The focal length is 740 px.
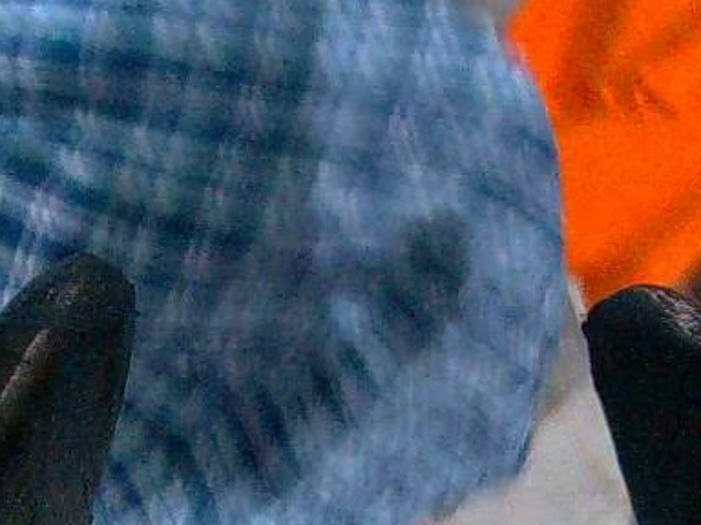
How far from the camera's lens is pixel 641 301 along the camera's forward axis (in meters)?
0.10

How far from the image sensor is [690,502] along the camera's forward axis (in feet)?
0.26

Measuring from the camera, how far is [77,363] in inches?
3.10

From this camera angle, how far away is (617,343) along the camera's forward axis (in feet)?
0.33

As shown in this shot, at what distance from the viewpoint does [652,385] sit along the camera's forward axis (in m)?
0.09

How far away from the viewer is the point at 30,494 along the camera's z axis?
6.7cm

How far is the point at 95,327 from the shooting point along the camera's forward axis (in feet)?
0.28

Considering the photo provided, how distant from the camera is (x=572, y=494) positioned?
86.6cm

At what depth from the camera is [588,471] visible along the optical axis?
2.897 ft
